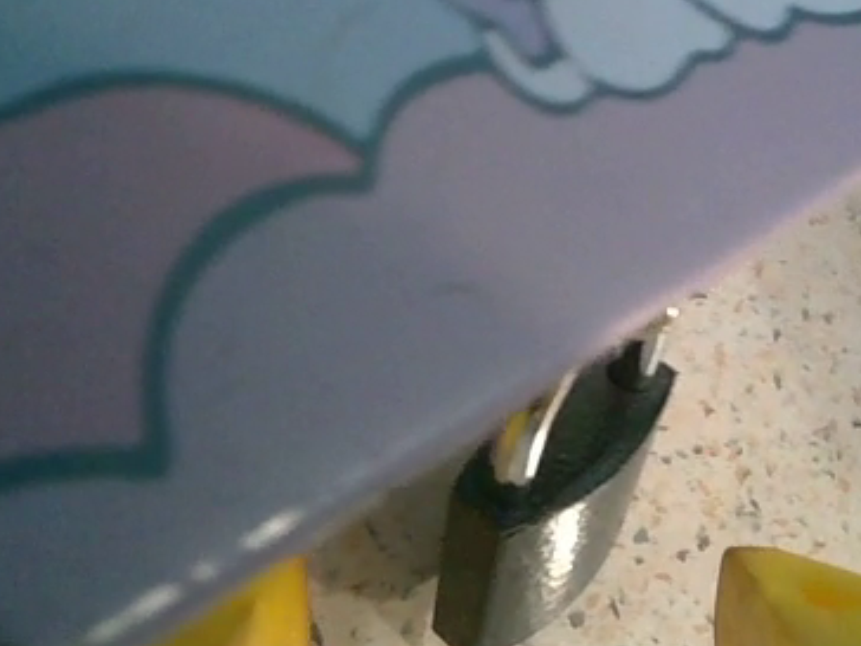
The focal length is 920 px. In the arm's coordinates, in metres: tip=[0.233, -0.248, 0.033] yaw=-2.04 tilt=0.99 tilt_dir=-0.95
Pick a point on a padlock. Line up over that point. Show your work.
Padlock: at (557, 509)
Going straight down, the gripper lands at: (483, 597)
Gap right in the image ≈ 0.004 m
Gap up in the image ≈ 0.009 m
Image right, in the arm's axes = (cos(yaw), sin(yaw)) = (cos(-2.04), sin(-2.04)) = (-0.452, -0.892)
Image up, in the arm's axes = (-sin(yaw), cos(yaw)) = (0.892, -0.452)
Move = gap right × image right + gap up × image up = 0.004 × (-0.452, -0.892) + 0.009 × (0.892, -0.452) = (0.006, -0.008) m
New position = tip + move = (0.233, -0.248) + (0.006, -0.008) = (0.239, -0.256) m
Distance to move = √(0.006² + (-0.008)²) = 0.010 m
Lined up before moving (within 0.02 m)? 0.010 < 0.02, so yes
